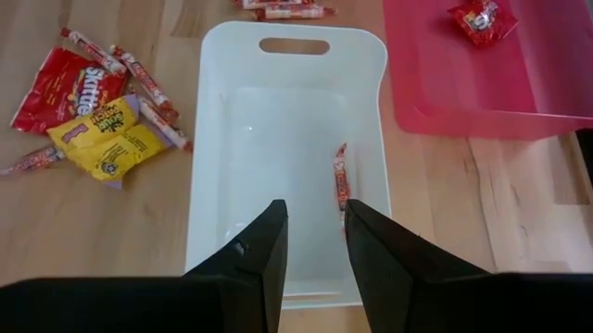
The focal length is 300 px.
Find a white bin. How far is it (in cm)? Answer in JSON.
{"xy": [222, 139], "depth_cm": 27.1}
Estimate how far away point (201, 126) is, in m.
0.196
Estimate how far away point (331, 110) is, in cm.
29.4
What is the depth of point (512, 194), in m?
0.297
